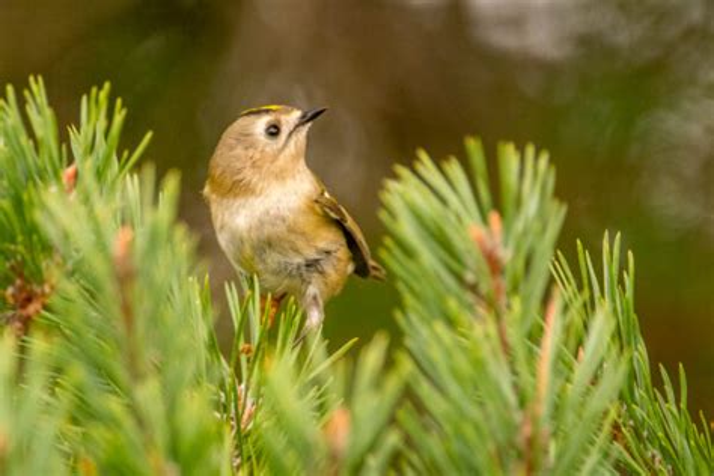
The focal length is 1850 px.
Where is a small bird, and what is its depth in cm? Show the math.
Pixel: (282, 211)
Edge pixels: (240, 115), (321, 323)
Span in pixels = sqrt((321 - 240)^2 + (323 - 115)^2) = 223 px
Actual span ≈ 5.7 cm
Distance = focal length * actual span / span in pixels = 1850 * 5.7 / 223 = 47.3 cm
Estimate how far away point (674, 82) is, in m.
0.458
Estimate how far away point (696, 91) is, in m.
0.457
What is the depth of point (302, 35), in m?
0.525
